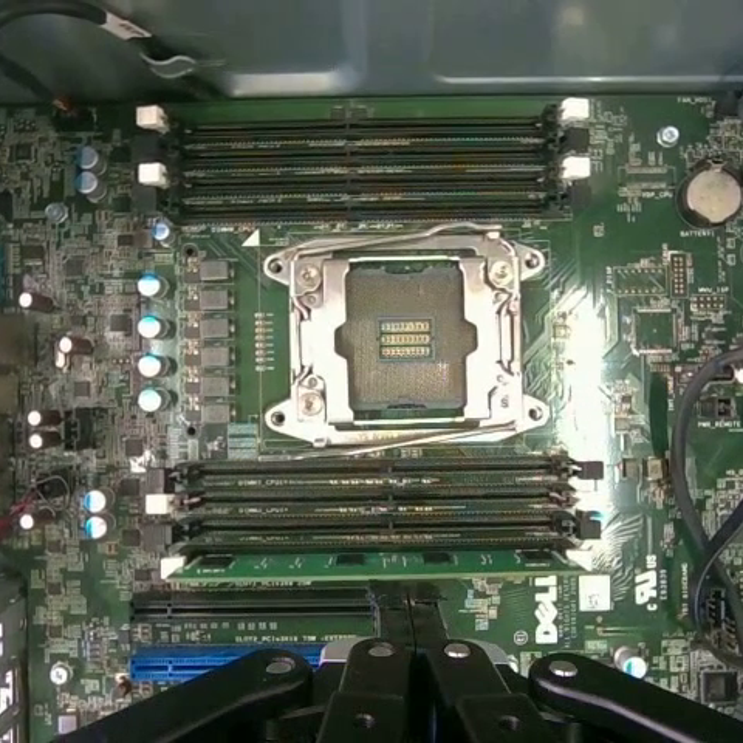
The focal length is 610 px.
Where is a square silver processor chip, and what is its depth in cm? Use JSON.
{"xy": [406, 336], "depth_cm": 22.3}
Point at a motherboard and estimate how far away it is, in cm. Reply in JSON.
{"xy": [338, 364], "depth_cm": 21.8}
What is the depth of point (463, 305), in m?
0.223
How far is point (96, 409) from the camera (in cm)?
22.6
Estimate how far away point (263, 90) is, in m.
0.226
